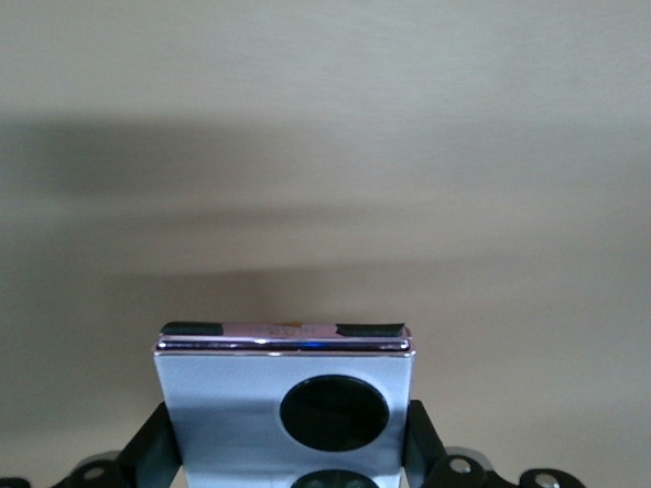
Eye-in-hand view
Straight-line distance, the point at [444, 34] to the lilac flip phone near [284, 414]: 16 cm.
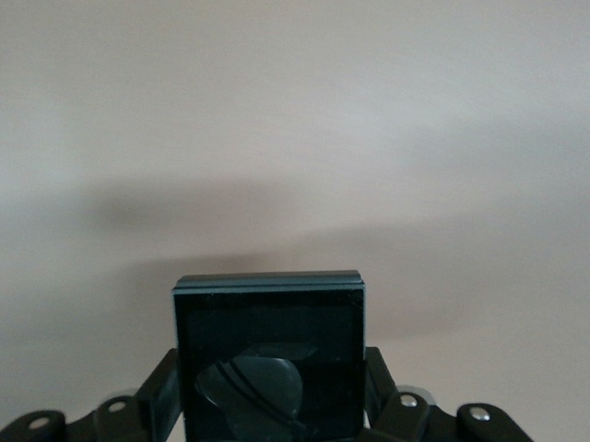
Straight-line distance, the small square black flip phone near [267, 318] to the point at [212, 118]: 13 cm.
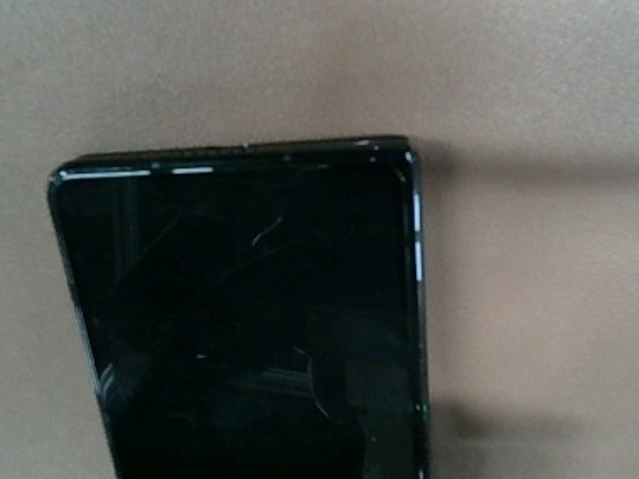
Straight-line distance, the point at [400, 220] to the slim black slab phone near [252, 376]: 5 cm.
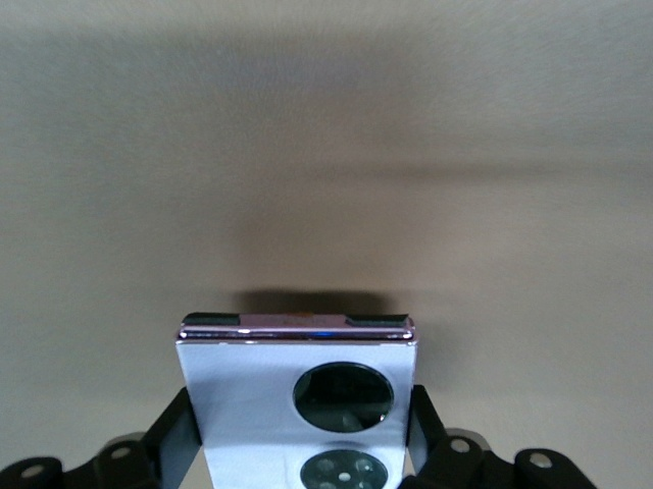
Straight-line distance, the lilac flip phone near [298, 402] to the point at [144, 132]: 10 cm.
